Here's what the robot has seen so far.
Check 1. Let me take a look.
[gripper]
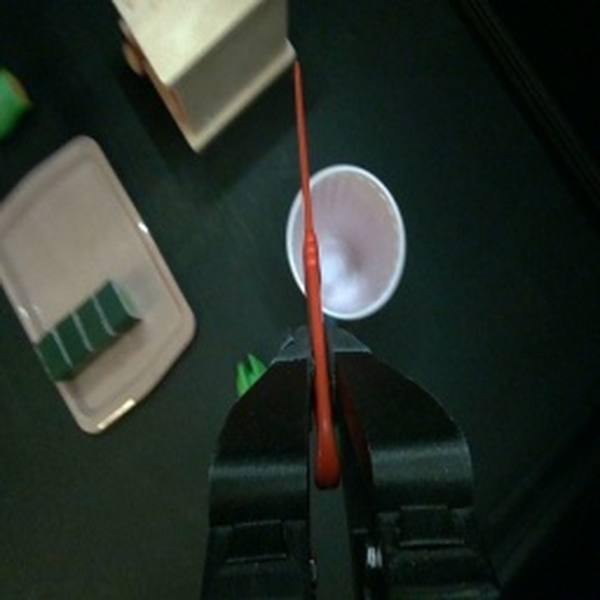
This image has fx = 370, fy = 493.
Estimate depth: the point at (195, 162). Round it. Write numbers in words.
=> Thirty-seven centimetres.
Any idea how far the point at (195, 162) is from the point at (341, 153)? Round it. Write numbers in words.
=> Fifteen centimetres.
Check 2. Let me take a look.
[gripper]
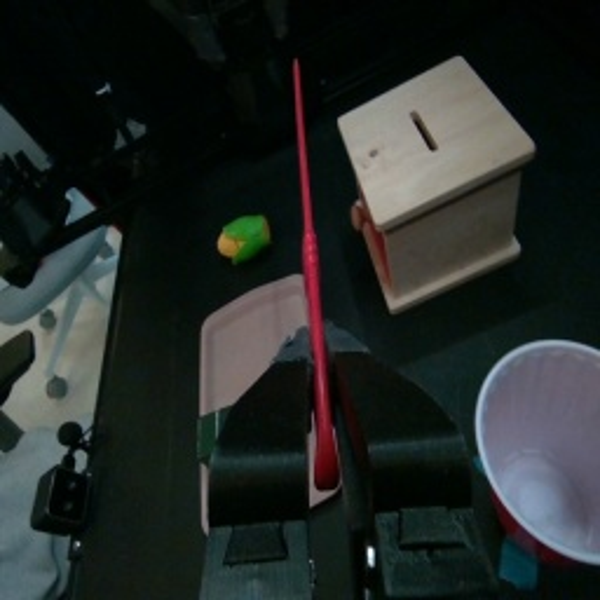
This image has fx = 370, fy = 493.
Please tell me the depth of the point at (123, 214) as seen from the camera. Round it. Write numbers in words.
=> Sixty-four centimetres.
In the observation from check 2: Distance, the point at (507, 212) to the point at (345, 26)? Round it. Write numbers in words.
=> Forty-one centimetres.
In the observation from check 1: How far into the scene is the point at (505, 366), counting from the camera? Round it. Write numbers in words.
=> Thirty-seven centimetres.
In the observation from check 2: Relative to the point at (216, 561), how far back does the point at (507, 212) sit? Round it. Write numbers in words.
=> Twenty-five centimetres.
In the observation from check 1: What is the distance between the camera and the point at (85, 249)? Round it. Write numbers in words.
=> Thirty-five centimetres.
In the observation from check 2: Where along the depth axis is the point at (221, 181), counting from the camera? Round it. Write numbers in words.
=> Sixty-two centimetres.
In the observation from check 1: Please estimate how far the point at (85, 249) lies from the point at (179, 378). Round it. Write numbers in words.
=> Thirteen centimetres.
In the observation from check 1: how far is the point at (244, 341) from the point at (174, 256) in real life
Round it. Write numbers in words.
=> Nine centimetres.
